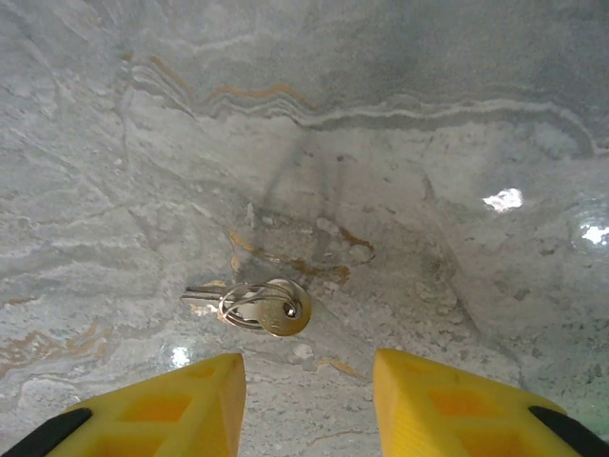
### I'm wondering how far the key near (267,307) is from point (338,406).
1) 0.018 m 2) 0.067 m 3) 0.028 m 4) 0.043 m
4

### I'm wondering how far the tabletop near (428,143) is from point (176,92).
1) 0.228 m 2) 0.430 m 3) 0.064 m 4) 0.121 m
3

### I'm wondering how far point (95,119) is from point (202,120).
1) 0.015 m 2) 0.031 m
2

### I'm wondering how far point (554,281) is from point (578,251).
0.009 m.

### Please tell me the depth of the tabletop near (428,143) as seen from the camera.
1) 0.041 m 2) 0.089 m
2

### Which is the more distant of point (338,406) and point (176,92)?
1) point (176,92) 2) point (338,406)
2

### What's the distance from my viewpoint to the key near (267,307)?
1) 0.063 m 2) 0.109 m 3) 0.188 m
2

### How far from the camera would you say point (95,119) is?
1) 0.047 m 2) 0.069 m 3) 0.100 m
3

